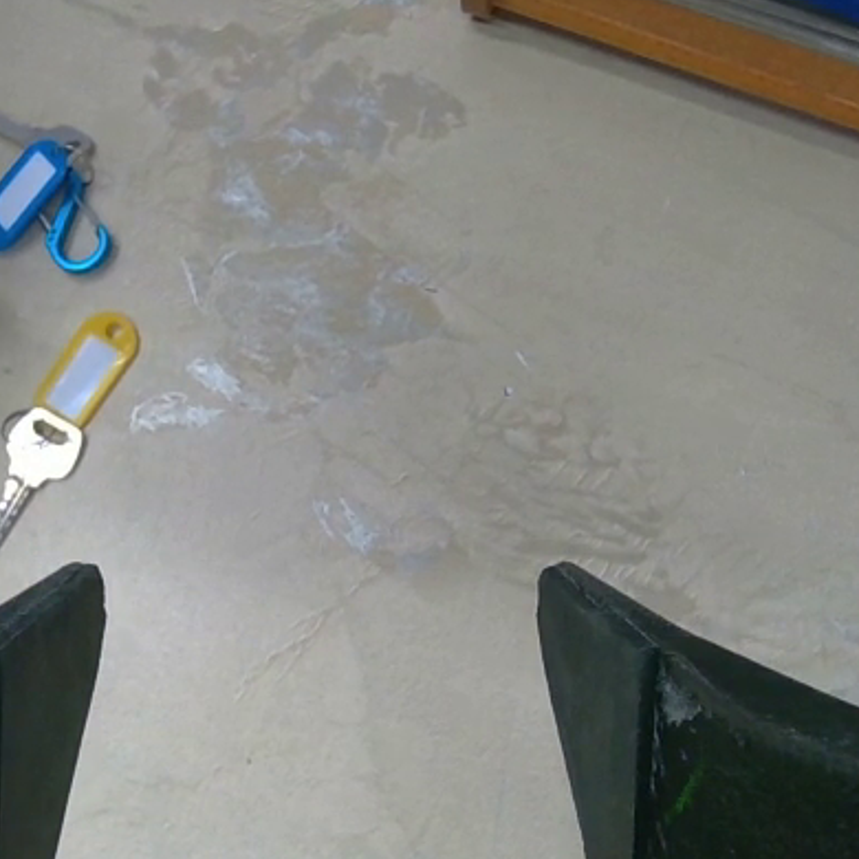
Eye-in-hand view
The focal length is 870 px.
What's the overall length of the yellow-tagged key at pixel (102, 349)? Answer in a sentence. The longest measurement of the yellow-tagged key at pixel (102, 349) is around 4.3 centimeters.
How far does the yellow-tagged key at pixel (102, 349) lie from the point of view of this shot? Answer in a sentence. From the look of it, the yellow-tagged key at pixel (102, 349) is 31.4 centimeters from the camera.
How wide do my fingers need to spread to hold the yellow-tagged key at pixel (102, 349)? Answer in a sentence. The yellow-tagged key at pixel (102, 349) measures 2.3 centimeters across.
